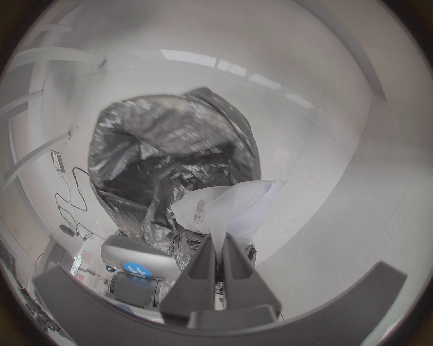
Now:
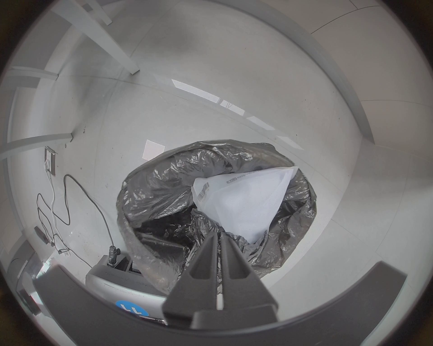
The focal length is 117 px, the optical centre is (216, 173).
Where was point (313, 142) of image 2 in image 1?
[308, 92]
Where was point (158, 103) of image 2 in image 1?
[128, 82]
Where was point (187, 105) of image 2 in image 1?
[153, 75]
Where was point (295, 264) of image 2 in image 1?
[301, 227]
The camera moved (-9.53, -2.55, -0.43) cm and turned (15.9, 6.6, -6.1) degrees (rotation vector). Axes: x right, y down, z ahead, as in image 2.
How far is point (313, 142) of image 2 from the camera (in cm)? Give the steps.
Match in image 1: (308, 92)
Lens distortion: too large to triangulate
Depth by eye: about 38.0 cm
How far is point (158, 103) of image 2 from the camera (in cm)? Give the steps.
Match in image 1: (128, 82)
Lens distortion: too large to triangulate
Depth by eye: about 27.2 cm
